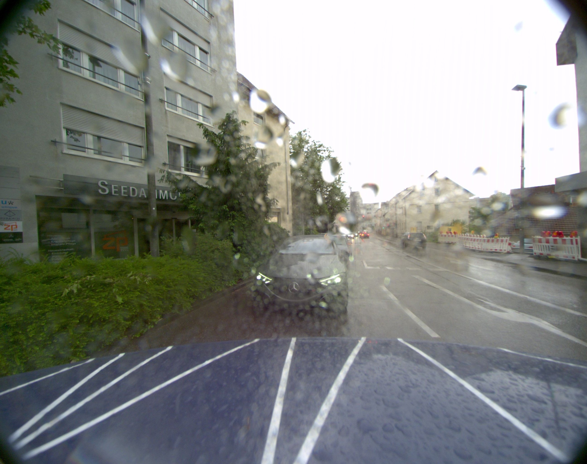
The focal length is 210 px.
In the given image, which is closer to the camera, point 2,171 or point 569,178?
point 2,171

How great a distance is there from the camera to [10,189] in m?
5.73

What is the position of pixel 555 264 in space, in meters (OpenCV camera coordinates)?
(11.46, 1.35, 9.05)

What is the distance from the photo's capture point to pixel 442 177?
116 feet

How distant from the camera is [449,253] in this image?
22.1 m

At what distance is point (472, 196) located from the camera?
115ft

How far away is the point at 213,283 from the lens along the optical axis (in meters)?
5.25

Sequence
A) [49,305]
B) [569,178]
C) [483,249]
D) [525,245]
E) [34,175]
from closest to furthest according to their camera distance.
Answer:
[49,305]
[34,175]
[569,178]
[525,245]
[483,249]

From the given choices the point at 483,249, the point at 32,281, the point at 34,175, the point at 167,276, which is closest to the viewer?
the point at 32,281

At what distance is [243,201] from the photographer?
718 centimetres

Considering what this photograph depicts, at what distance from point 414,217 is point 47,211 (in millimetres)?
42455

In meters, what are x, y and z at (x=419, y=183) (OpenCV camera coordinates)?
(27.16, -10.94, 44.72)

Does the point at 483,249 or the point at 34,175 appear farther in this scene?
the point at 483,249

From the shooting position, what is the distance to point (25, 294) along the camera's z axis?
99.8 inches

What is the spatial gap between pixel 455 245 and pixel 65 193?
27067mm

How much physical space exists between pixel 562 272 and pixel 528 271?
0.94 metres

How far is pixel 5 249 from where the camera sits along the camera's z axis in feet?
18.4

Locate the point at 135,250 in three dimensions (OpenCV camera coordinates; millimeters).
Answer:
(-7757, 807, 10067)

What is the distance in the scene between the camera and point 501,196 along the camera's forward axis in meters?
68.5

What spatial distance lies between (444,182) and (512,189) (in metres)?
15.0

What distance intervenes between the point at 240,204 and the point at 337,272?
4356 millimetres

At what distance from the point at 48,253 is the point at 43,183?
373 cm

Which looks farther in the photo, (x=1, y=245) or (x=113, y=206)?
(x=113, y=206)
